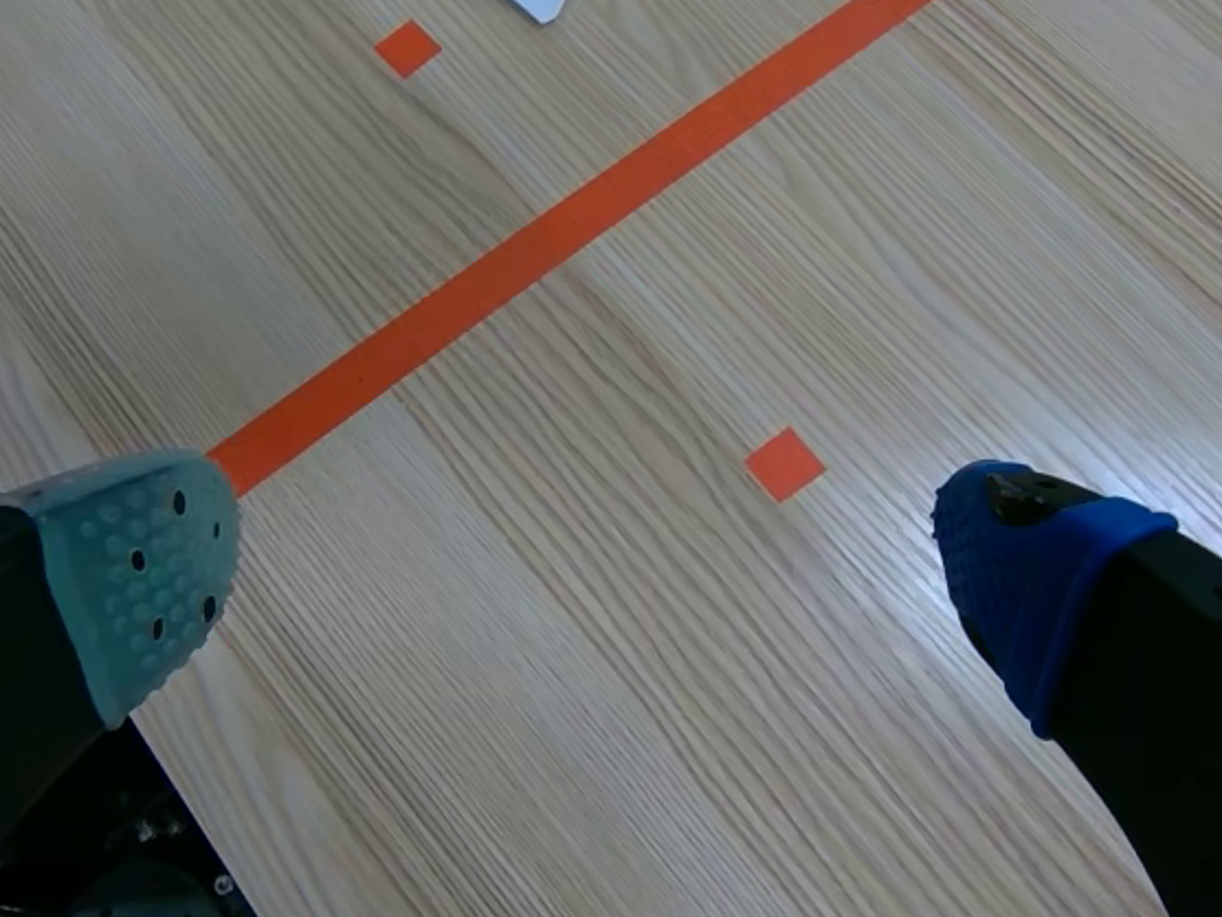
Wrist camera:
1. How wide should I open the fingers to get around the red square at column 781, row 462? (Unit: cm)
approximately 2.0 cm
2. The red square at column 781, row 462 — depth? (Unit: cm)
approximately 28.5 cm
